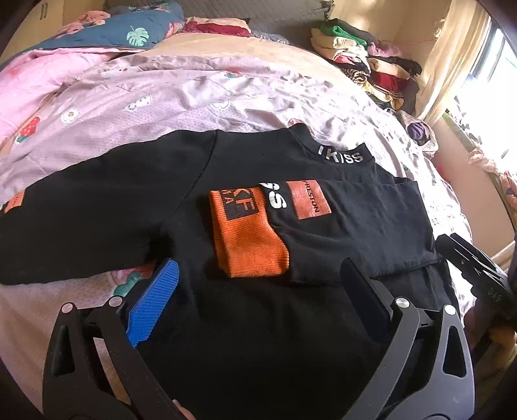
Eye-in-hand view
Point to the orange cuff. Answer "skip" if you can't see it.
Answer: <247, 241>
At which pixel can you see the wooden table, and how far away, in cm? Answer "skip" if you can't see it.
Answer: skip
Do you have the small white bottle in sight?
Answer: nope
